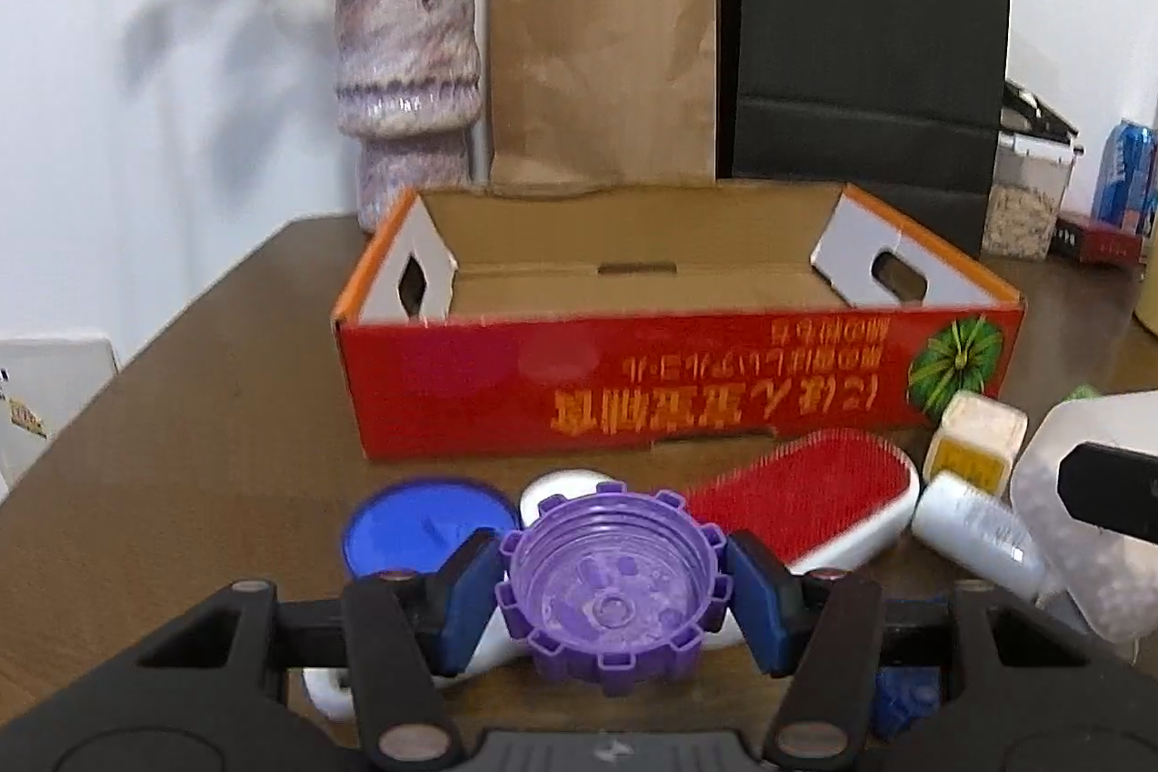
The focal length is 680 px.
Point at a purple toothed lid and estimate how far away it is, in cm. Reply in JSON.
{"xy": [612, 590], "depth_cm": 14.6}
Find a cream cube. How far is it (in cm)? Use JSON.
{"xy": [980, 440], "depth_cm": 26.4}
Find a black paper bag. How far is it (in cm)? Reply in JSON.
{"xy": [871, 35], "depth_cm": 49.7}
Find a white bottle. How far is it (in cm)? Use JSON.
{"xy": [975, 531], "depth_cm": 22.8}
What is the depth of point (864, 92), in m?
0.519
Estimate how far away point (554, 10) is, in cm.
53.9
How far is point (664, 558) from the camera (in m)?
0.150
